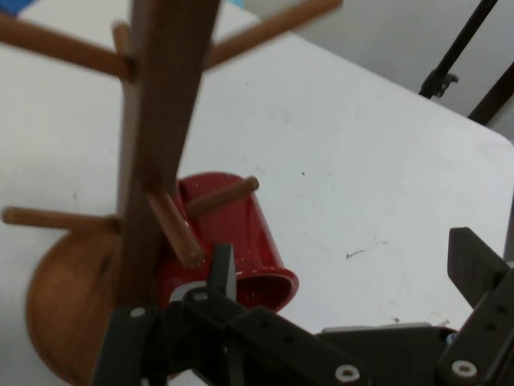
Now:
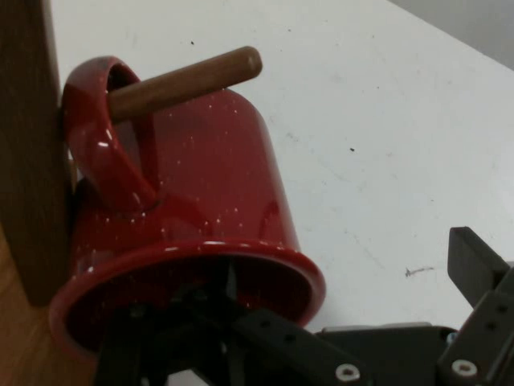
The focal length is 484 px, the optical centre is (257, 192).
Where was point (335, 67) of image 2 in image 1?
[282, 108]
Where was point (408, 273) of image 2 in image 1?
[347, 256]
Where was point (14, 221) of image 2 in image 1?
[128, 271]
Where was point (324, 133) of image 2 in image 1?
[281, 163]
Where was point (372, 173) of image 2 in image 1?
[317, 188]
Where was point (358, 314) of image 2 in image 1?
[318, 288]
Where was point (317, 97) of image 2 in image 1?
[273, 135]
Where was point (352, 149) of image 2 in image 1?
[303, 173]
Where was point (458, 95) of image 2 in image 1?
[372, 118]
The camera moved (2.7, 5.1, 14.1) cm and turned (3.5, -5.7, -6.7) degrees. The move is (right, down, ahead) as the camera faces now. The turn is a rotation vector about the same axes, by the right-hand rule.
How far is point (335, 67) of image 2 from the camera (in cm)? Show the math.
Match in image 1: (282, 108)
Lens distortion: small
Corrected for the turn = (282, 108) rotated by (-3.5, 5.7, 6.7) degrees = (338, 144)
Parallax in y = 144 - 67 = 77 px
Pixels from centre = 144 - 192 = -48 px
Depth = (focal length * move down - pixels from centre * move ahead) / parallax = (484 * 5.1 - (-48) * 14.1) / 77 = (2468.4 - (-676.8)) / 77 = 3145.2 / 77 = 40.8 cm
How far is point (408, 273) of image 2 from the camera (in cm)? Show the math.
Match in image 1: (347, 256)
Lens distortion: small
Corrected for the turn = (347, 256) rotated by (-3.5, 5.7, 6.7) degrees = (389, 302)
Parallax in y = 302 - 273 = 29 px
Pixels from centre = 302 - 192 = 110 px
Depth = (focal length * move down - pixels from centre * move ahead) / parallax = (484 * 5.1 - 110 * 14.1) / 29 = (2468.4 - 1551) / 29 = 917.4 / 29 = 31.6 cm
